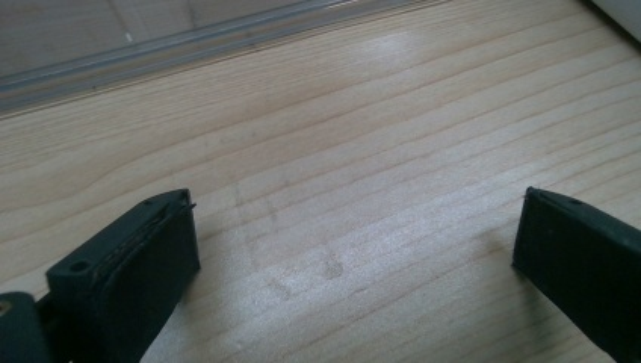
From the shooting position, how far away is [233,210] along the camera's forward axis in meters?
0.103

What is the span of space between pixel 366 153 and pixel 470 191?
0.036 meters

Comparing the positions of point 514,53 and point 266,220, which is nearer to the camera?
point 266,220

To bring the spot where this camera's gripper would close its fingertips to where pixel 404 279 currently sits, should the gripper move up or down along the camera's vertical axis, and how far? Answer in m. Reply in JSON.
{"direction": "down", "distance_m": 0.020}

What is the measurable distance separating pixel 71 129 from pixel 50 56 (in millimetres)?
38

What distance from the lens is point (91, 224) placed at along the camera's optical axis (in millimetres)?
101

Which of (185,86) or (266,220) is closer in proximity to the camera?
(266,220)

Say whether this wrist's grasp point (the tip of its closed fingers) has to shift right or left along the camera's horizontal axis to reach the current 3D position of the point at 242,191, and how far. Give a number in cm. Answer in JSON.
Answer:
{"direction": "left", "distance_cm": 3.5}

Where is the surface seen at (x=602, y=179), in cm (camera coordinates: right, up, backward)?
(9.3, 0.1, -10.7)

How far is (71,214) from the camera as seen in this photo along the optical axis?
10.3cm

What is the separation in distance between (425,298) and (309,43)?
0.106 m

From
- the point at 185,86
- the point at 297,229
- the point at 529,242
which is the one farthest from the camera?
the point at 185,86

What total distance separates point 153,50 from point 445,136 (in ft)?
0.390

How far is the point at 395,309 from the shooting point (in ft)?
0.295

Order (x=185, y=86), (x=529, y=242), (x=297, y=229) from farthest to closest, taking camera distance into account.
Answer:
(x=185, y=86) → (x=297, y=229) → (x=529, y=242)

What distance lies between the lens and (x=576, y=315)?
0.069 m

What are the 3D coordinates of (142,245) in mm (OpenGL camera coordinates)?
(-34, -12, -62)

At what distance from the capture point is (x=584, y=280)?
0.217ft

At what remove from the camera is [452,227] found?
0.100 m

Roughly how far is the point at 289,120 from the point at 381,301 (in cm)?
6.8

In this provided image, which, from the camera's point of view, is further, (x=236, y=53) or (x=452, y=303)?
(x=236, y=53)

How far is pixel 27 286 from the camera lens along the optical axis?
0.307ft

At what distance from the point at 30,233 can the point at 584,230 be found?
0.146 m

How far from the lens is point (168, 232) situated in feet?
0.232

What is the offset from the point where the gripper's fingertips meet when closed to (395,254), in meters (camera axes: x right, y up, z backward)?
(0.012, -0.014, 0.017)

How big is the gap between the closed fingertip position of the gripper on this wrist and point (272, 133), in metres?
0.036

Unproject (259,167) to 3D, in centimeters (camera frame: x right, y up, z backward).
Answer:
(-2.1, 0.5, -11.0)
